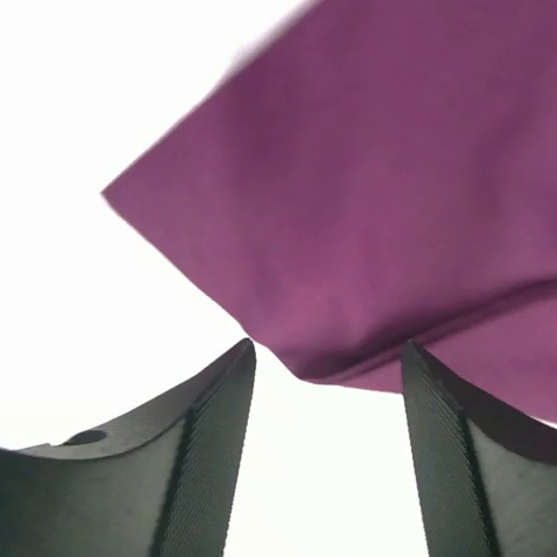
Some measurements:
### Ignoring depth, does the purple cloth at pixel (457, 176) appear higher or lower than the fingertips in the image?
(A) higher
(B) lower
A

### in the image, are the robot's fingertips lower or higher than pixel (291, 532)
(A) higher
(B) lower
A

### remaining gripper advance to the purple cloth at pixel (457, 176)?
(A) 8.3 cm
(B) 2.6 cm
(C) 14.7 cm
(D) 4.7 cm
A

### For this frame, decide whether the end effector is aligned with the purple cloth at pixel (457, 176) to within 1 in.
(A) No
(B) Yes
A

